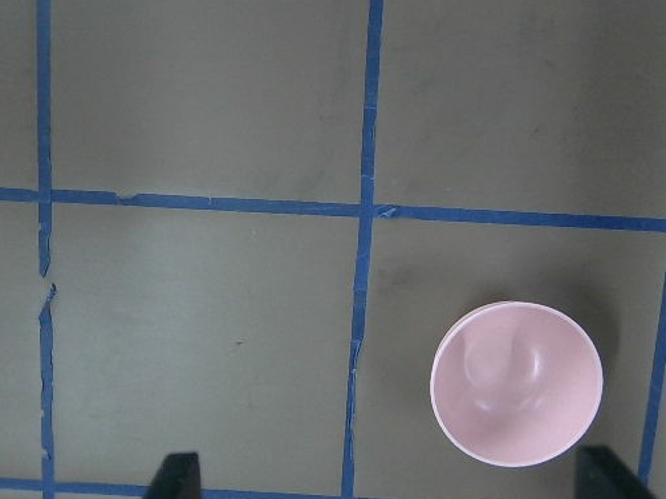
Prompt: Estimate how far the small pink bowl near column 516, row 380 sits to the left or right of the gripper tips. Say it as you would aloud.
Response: right by one hundred twenty-four millimetres

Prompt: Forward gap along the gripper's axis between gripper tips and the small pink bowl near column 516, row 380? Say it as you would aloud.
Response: three hundred thirteen millimetres

